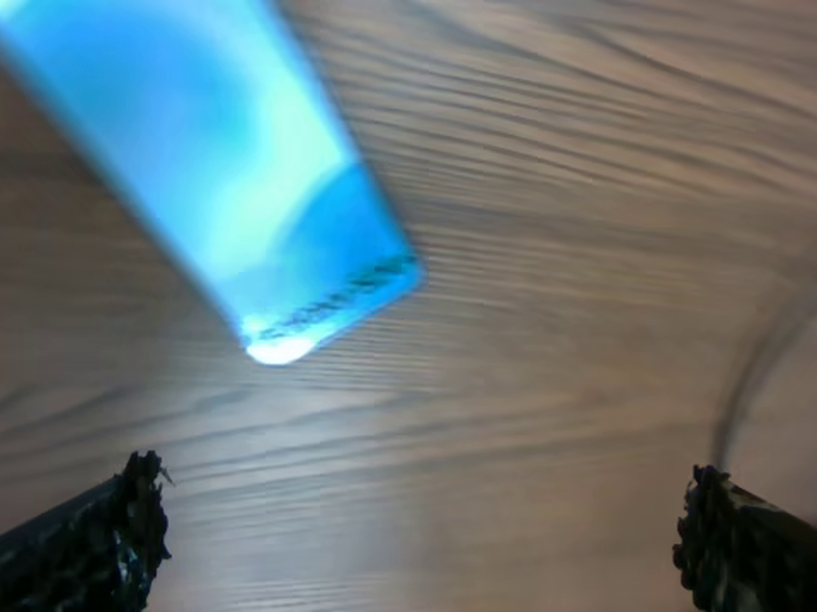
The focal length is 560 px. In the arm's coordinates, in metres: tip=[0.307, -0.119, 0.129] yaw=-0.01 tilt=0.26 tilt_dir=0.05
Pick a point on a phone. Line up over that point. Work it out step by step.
Phone: pixel (174, 82)
Going straight down, the gripper lands at: (340, 251)
Offset right in the image ≈ -0.049 m
Offset up in the image ≈ 0.060 m
Image right, in the arm's axes = (cos(yaw), sin(yaw)) = (cos(-0.01), sin(-0.01)) = (1.000, -0.010)
Image up, in the arm's axes = (-sin(yaw), cos(yaw)) = (0.010, 1.000)
Move = offset right * image right + offset up * image up = -0.049 * (1.000, -0.010) + 0.060 * (0.010, 1.000) = (-0.048, 0.060) m
Goal = tip + move = (0.307, -0.119) + (-0.048, 0.060) = (0.259, -0.059) m
Distance to move = sqrt((-0.048)^2 + 0.060^2) = 0.077 m
Lined up before the move (within 0.02 m)? 0.077 >= 0.02, so no
